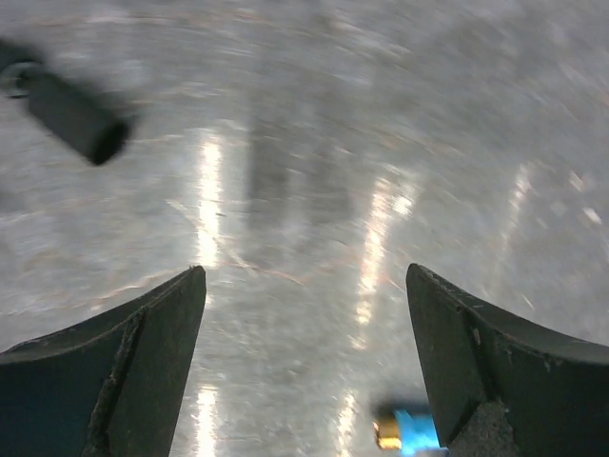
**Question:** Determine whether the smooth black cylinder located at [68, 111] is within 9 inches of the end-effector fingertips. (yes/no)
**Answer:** yes

